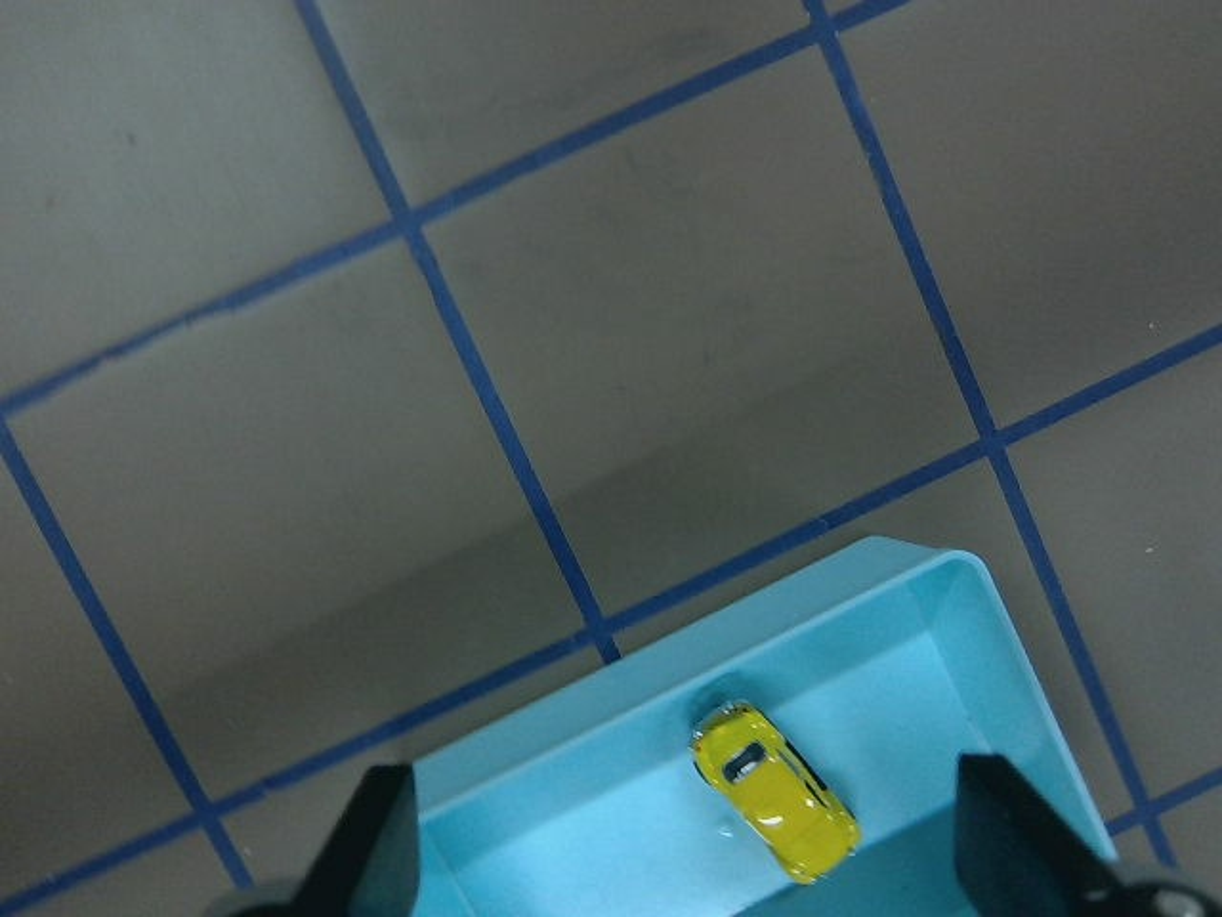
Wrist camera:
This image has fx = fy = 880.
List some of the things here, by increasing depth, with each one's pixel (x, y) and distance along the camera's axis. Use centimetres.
1. yellow toy car: [737, 749], 45.8 cm
2. light blue plastic bin: [884, 661], 48.7 cm

